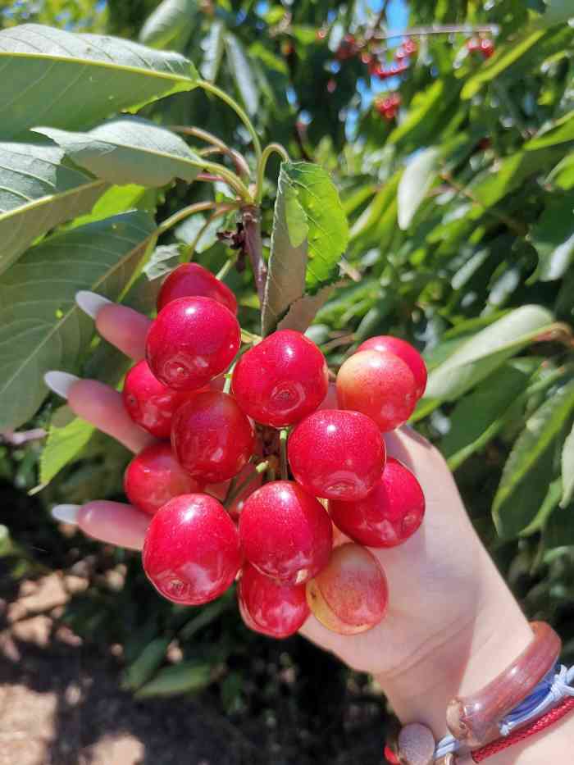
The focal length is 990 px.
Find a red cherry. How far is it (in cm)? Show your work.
Location: (191, 550)
Edges: (188, 605), (195, 494)
Size in the image = sqrt((195 - 188)^2 + (605 - 494)^2) = 111 px
True size ≈ 2.6 cm
Depth = focal length * true size / size in the image = 990 * 2.6 / 111 = 23.2 cm
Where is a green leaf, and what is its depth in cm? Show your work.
Location: (129, 152)
Edges: (34, 131), (202, 164)
Size in the image = sqrt((202 - 34)^2 + (164 - 131)^2) = 171 px
True size ≈ 4.3 cm
Depth = focal length * true size / size in the image = 990 * 4.3 / 171 = 24.9 cm
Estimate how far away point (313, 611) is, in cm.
25.1
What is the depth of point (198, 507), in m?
0.234
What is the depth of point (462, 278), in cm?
36.2
